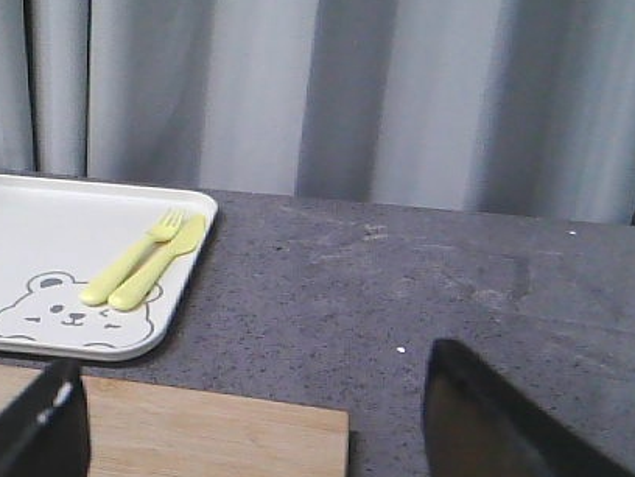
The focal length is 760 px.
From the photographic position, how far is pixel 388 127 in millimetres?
772

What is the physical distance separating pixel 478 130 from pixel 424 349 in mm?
282

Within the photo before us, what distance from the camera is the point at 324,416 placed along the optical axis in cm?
44.1

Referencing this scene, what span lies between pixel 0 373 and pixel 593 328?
411 millimetres

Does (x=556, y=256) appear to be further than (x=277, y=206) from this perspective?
No

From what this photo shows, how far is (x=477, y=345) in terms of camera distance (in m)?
0.55

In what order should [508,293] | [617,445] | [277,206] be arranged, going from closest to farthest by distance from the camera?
[617,445] → [508,293] → [277,206]

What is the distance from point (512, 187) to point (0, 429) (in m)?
0.73

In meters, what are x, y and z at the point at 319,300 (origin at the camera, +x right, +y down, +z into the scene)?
(0.001, 0.047, 0.590)

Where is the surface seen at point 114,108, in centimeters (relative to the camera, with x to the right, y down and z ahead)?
(-20.3, -13.0, 74.9)

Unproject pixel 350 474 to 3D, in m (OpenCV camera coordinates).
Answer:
(0.017, 0.127, 0.426)

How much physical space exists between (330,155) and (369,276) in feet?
0.63

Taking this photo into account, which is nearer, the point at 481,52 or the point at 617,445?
the point at 617,445

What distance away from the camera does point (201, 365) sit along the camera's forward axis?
0.50m

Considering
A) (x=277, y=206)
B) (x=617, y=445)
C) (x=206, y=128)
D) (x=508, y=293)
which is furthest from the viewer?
(x=206, y=128)

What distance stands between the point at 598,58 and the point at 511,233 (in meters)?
0.18

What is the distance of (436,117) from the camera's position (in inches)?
29.65

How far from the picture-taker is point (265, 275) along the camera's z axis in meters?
0.62

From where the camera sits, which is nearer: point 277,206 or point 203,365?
point 203,365

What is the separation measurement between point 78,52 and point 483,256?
425 millimetres

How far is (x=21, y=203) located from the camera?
694 mm

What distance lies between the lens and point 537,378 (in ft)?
1.72

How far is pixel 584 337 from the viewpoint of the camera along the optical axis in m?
0.57
